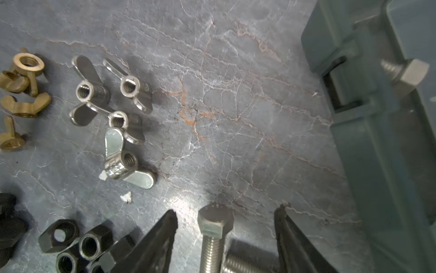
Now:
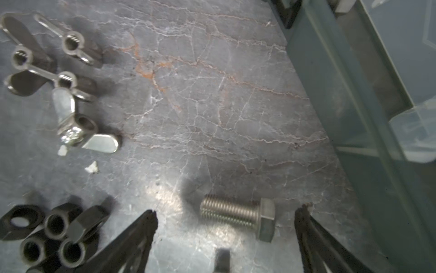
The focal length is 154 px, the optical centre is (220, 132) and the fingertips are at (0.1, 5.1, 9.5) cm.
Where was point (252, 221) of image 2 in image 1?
out of view
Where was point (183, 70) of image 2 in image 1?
[224, 124]
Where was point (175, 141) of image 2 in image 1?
[206, 190]
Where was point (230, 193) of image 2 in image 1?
[252, 253]
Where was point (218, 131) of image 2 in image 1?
[249, 190]
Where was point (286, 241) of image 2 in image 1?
out of view
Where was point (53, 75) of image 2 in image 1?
[108, 113]
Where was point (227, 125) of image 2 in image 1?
[258, 186]
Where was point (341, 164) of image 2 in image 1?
[371, 254]
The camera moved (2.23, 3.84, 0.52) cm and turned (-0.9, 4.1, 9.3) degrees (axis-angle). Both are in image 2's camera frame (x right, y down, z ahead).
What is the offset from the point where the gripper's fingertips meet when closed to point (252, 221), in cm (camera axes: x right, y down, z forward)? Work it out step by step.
Match in image 1: out of view, so can't triangulate
Estimated depth ≈ 11.0 cm
Right of the camera ≈ 2.2 cm
Down from the camera ≈ 5.9 cm
From the fingertips = (right, down, depth) - fingertips = (2.2, 5.9, 11.0) - (0.1, 5.1, 9.5) = (2.1, 0.8, 1.5) cm
Between the fingers? maybe
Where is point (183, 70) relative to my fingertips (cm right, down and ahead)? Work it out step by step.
Match in image 1: (224, 124)
Lens distortion: small
Without the rotation = (224, 124) rotated by (0.9, -4.1, -9.3) degrees = (211, 122)
Shift in y = 122 - 70 = 52 px
Pixels from centre = 122 - 132 = -10 px
Depth = (focal length × move down - pixels from centre × move ahead) / shift = (154 × 3.84 - (-10) × 0.52) / 52 = (591.36 - (-5.2)) / 52 = 596.56 / 52 = 11.5 cm
Right of the camera ≈ -2.8 cm
Down from the camera ≈ -4.3 cm
From the fingertips = (right, down, depth) - fingertips = (-2.8, -4.3, 11.5) - (0.1, 5.1, 9.5) = (-2.9, -9.4, 2.0) cm
Between the fingers? no
